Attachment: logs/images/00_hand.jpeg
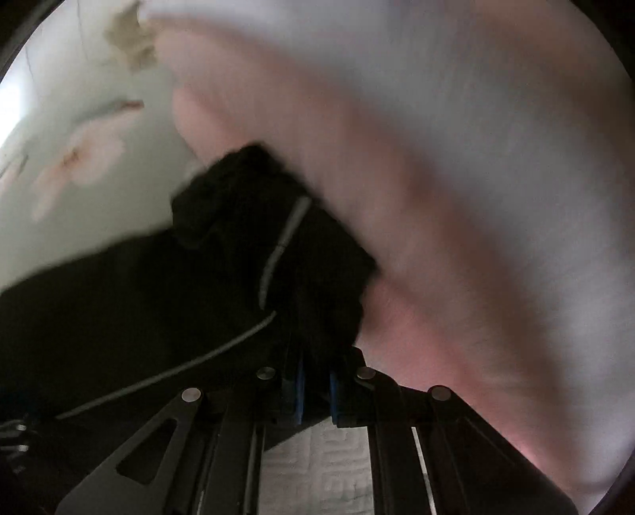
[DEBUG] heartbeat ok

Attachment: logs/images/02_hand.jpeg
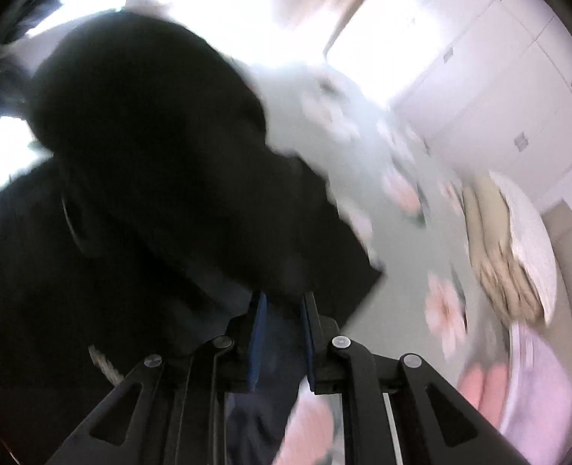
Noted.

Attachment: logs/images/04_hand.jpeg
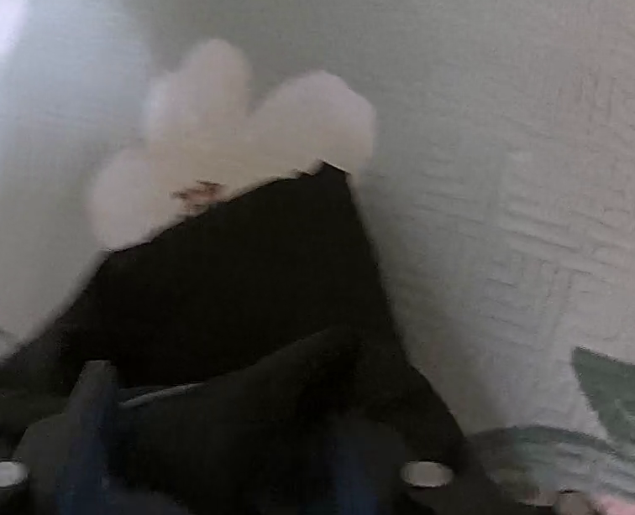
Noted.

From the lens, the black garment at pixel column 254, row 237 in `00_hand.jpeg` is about 11.1 centimetres away.
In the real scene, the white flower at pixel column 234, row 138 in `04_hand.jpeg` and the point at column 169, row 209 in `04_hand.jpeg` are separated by 6.2 centimetres, point to point.
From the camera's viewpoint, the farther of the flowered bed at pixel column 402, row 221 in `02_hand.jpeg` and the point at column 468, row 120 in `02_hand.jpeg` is the point at column 468, row 120 in `02_hand.jpeg`.
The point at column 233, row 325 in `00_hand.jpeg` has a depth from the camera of 11.5 centimetres.
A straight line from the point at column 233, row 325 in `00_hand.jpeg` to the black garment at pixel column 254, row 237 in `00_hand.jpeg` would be 4.5 centimetres long.
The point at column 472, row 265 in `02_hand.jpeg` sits 57.5 centimetres from the camera.
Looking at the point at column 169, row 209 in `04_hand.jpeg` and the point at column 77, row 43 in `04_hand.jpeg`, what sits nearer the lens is the point at column 169, row 209 in `04_hand.jpeg`.
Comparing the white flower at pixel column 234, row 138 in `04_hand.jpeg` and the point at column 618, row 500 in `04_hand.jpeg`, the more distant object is the white flower at pixel column 234, row 138 in `04_hand.jpeg`.
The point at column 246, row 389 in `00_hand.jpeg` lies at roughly 6.3 centimetres from the camera.
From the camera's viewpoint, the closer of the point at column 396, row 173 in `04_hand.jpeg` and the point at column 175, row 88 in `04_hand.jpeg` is the point at column 396, row 173 in `04_hand.jpeg`.
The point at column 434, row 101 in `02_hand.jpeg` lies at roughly 133.8 centimetres from the camera.
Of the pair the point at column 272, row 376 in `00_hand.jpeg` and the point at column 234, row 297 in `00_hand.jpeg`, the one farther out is the point at column 234, row 297 in `00_hand.jpeg`.
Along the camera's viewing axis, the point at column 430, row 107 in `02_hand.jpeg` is 139.3 centimetres out.
